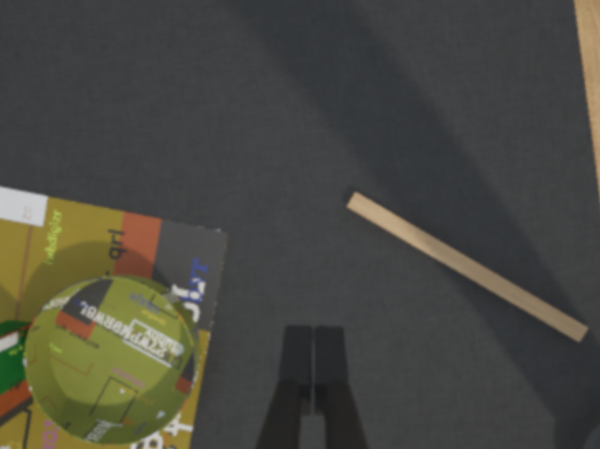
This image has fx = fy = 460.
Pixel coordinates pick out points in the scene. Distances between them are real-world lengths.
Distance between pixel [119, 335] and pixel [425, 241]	244 mm
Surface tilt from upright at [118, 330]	90 degrees
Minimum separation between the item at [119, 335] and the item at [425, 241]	144 mm
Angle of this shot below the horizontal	85 degrees
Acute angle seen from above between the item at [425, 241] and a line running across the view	30 degrees
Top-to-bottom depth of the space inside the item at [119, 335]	24 mm
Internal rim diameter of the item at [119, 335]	123 mm
